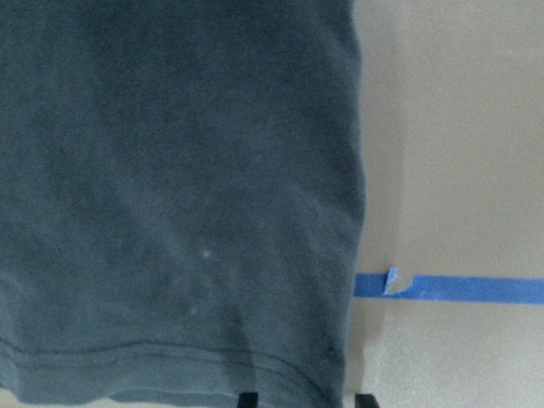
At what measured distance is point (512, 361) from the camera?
148 mm

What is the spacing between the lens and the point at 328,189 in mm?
134

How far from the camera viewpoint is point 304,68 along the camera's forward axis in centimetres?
12.4

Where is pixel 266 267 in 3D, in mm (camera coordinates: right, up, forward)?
(-2, -24, 143)

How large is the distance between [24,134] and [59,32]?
0.04 metres

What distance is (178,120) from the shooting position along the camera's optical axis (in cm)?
13.3

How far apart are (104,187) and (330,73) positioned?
8.9cm

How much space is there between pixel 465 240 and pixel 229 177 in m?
0.09

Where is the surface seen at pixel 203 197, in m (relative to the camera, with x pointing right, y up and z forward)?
(-0.025, 0.002, 0.139)

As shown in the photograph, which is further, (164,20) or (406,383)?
(406,383)

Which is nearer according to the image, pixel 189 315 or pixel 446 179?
pixel 446 179

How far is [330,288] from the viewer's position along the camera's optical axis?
0.14m

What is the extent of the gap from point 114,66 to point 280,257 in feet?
0.28

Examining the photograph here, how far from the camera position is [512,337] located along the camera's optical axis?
145mm

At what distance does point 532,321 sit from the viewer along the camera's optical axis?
5.61 inches

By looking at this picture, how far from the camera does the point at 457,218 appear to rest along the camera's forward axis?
0.442 ft

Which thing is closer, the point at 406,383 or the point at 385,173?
the point at 385,173

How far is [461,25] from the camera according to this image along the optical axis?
0.12 meters

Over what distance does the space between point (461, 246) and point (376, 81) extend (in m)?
0.06

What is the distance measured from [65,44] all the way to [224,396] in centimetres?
14.4

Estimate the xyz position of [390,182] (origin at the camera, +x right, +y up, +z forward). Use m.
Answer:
(0.040, 0.007, 0.134)
